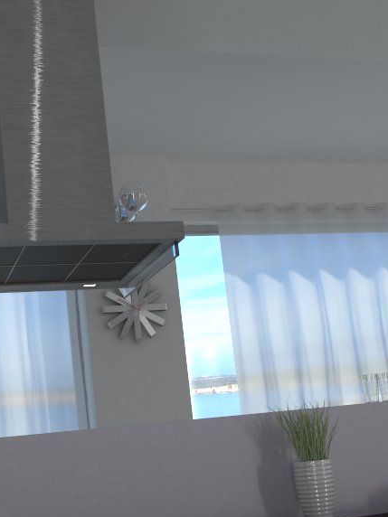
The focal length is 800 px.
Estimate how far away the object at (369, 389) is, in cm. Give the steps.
Edges: (368, 374), (371, 402)
Real size ≈ 11.9 cm
Size in the image = √((371 - 368)² + (402 - 374)²) = 28 px
Depth = focal length · real size / size in the image = 800 · 11.9 / 28 = 340.0 cm
